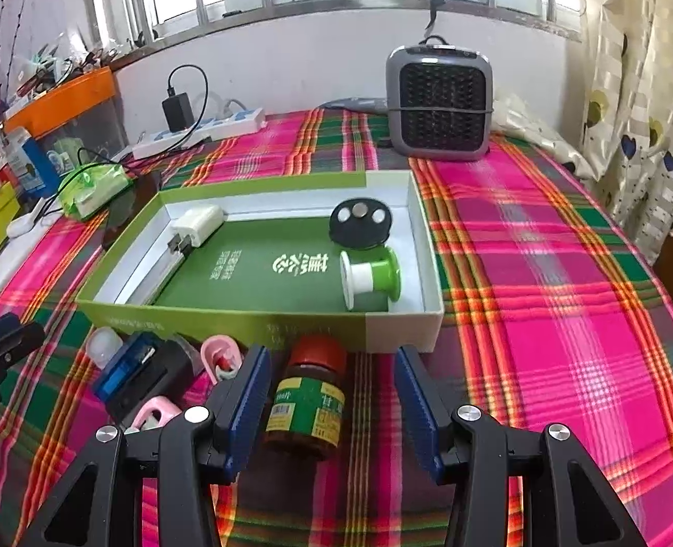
1. Find the depth of the green box @ (229, 322).
15.7 cm
2. Roughly how far is the green box @ (229, 322) from the spot at pixel (338, 175) in the actual scene?
15.3 cm
3. Out of the small brown bottle @ (309, 399) and the white charger @ (196, 226), which is closer in?
the small brown bottle
